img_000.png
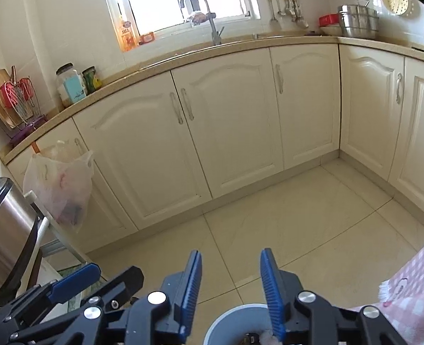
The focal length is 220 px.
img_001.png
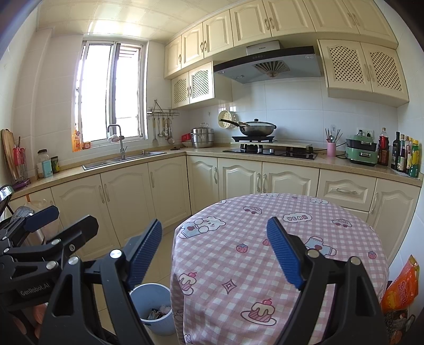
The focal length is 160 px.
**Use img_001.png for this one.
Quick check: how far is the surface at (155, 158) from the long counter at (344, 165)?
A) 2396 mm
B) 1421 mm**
B

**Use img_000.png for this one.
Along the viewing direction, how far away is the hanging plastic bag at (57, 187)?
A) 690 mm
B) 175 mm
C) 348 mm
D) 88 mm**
A

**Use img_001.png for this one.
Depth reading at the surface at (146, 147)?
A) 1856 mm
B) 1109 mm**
A

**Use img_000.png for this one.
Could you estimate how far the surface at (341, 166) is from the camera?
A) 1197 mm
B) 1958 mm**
A

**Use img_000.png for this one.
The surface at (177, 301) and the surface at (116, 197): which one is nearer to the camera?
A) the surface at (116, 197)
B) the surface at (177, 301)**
B

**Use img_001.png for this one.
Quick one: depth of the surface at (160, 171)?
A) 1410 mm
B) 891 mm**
A

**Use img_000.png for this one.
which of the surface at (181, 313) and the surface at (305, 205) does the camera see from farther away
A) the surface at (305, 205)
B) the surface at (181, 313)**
A

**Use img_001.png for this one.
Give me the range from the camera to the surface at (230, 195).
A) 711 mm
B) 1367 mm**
B

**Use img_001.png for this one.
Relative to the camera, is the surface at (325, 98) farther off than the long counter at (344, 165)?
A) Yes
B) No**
A

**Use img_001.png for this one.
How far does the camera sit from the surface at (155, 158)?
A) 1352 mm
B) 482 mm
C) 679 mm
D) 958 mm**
A

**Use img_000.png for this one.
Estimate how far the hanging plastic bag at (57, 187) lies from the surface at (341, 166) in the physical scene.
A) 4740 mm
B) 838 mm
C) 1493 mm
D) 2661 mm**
C

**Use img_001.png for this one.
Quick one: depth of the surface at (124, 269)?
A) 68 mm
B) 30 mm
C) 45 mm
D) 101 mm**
A

